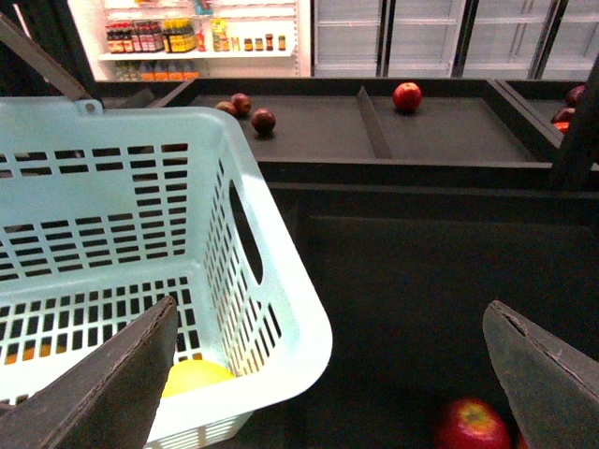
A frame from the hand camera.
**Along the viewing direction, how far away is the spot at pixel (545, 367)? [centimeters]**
7.8 cm

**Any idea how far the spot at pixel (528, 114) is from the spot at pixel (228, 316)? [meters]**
1.100 m

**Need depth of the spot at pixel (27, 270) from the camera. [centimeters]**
38.9 cm

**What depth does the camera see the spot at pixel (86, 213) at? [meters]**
0.373 m

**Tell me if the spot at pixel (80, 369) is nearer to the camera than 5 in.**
Yes

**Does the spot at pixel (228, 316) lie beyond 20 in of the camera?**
No

